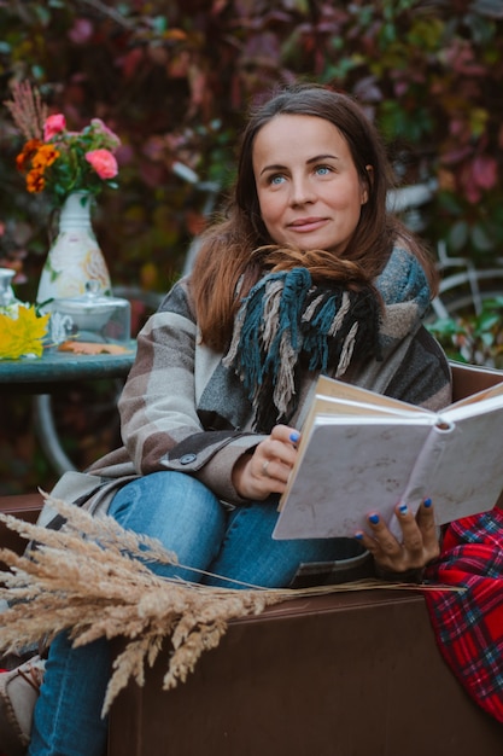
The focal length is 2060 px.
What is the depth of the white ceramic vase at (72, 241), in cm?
497.9
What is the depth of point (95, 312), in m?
4.73
